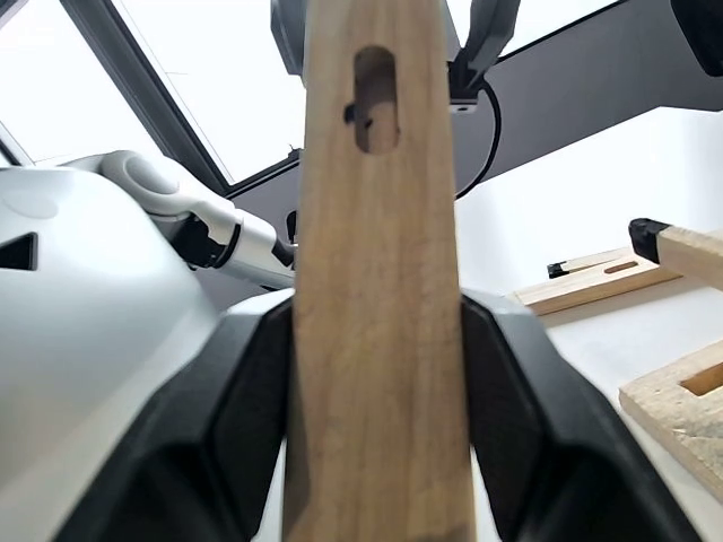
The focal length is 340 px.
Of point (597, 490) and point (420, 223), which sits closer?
point (597, 490)

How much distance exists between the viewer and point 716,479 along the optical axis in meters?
0.18

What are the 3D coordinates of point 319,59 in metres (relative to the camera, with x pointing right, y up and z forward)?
(-0.013, 0.064, 0.096)

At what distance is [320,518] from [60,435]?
131 millimetres

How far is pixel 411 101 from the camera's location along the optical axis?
0.09 m

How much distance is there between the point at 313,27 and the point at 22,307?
158 mm

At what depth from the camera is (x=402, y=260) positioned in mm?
85

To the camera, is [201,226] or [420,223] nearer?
[420,223]

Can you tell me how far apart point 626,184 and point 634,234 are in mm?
444

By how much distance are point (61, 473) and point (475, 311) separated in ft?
0.55

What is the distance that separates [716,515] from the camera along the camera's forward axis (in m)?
0.18

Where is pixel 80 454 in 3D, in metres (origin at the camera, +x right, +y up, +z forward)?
(-0.116, -0.068, 0.139)

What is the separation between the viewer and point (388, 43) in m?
0.10

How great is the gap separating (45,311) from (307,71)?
0.492 feet

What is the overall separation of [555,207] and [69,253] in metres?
0.64

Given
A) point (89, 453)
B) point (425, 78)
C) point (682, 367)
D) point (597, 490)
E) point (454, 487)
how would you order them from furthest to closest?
point (682, 367), point (89, 453), point (425, 78), point (454, 487), point (597, 490)

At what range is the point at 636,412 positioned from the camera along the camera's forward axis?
24.0cm

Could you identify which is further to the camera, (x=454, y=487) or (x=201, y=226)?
(x=201, y=226)

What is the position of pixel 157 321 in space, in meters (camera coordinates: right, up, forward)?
(-0.111, -0.017, 0.183)

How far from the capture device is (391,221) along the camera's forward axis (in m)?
0.09

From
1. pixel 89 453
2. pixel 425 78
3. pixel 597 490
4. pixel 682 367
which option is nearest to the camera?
pixel 597 490

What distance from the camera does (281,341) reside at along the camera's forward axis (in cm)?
7.8

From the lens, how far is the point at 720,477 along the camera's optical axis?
178 mm
